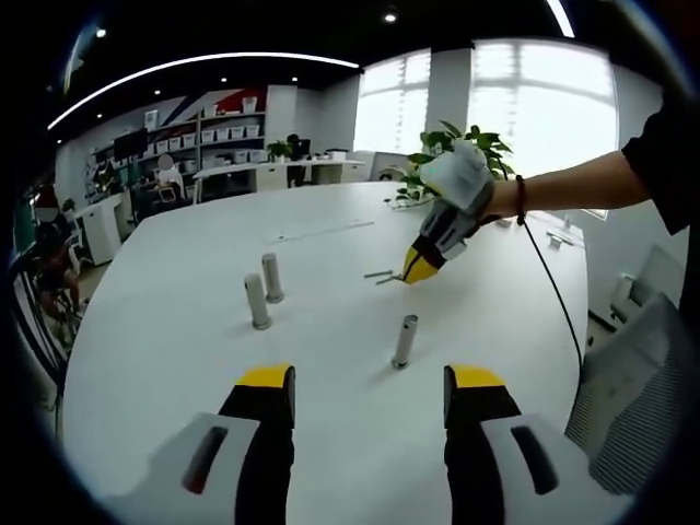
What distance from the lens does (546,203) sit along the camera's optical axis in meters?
0.232

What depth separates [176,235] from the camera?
0.474m

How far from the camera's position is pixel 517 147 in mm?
1743

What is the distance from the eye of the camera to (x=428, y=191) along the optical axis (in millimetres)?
764

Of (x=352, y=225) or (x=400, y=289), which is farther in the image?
(x=352, y=225)

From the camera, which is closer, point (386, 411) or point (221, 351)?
point (386, 411)

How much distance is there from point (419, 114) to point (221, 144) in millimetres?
3992

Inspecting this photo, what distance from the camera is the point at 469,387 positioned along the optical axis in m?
0.082

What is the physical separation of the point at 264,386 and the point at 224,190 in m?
4.178

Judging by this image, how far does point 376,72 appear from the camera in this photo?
3083mm

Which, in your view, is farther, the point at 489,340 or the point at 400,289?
the point at 400,289

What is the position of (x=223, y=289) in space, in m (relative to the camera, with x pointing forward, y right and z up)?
(0.307, -0.216, -0.036)

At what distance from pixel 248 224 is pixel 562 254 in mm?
1013

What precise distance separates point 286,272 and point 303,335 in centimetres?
14.6

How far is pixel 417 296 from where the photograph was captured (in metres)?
0.334

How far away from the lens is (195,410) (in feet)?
0.454

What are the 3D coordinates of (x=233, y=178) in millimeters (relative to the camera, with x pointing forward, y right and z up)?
(3395, -2305, 1532)

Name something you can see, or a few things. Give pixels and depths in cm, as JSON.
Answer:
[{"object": "lone pin", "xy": [405, 340], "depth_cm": 20.4}]
